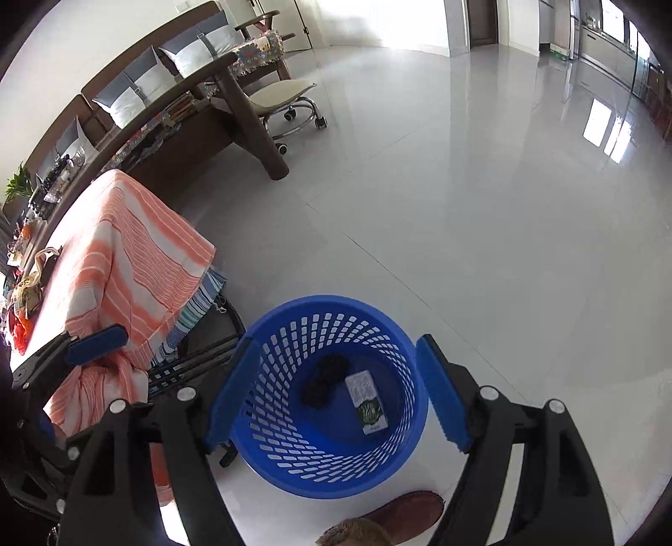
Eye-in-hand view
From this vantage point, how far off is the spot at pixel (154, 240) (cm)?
about 34.0 cm
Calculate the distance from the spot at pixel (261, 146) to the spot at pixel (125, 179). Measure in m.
about 0.548 m
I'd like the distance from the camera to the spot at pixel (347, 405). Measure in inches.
about 17.2 in
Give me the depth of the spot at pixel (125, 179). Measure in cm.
about 28.0 cm
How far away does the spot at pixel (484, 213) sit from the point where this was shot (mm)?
about 618 mm
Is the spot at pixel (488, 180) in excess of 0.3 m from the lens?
yes
